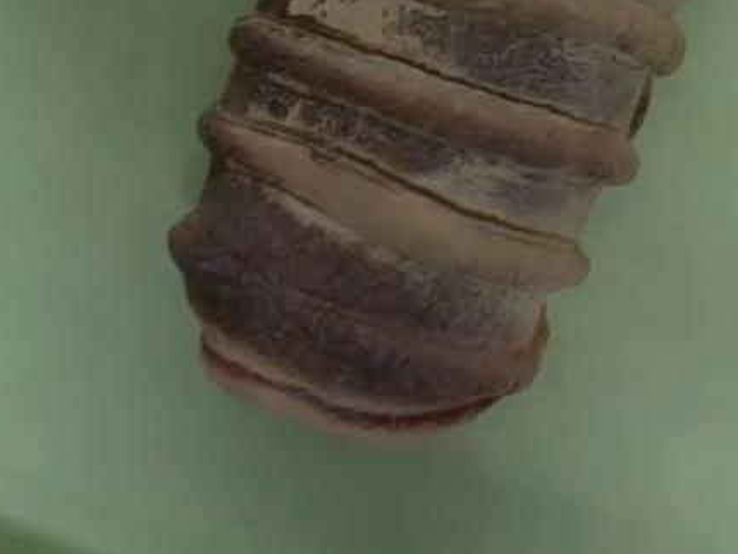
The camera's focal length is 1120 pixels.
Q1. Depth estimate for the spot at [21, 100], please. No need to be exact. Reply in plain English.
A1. The estimated depth of the spot at [21, 100] from the camera is 215 mm.

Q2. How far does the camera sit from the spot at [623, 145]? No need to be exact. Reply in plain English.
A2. The distance between the lens and the spot at [623, 145] is 176 mm.

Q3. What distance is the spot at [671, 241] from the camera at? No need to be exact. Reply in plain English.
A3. Measured from the camera, the spot at [671, 241] is 207 mm away.

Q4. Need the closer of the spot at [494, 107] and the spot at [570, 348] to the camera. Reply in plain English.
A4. Between the spot at [494, 107] and the spot at [570, 348], the one closer to the camera is the spot at [494, 107].

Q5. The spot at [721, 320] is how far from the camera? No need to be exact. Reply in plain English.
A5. Looking through the camera, the spot at [721, 320] is about 209 mm away.

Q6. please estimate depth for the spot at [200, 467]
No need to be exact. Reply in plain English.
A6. The spot at [200, 467] sits 225 mm from the camera.

